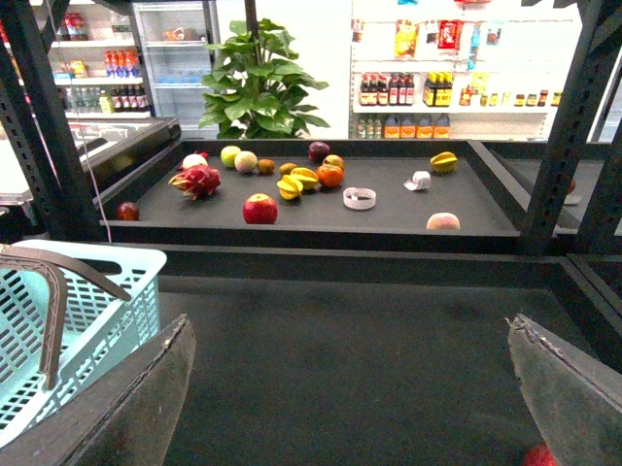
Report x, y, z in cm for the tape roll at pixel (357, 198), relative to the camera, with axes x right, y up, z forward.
13.6, 11.7, 116.2
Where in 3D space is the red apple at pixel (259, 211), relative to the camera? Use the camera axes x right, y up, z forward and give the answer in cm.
-13.8, 7.1, 103.3
